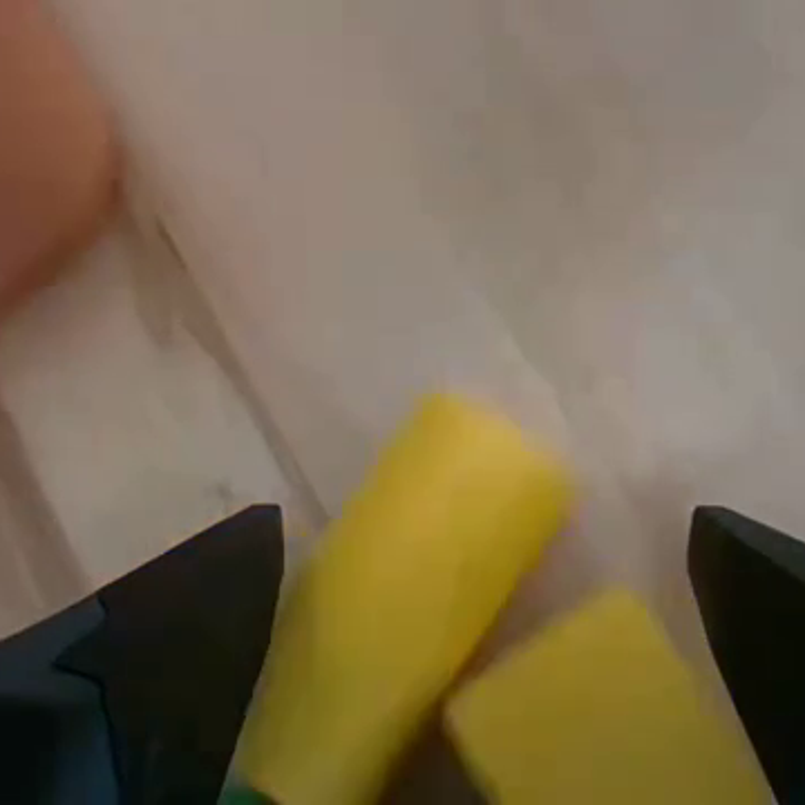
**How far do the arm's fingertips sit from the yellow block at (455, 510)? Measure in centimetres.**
0.7

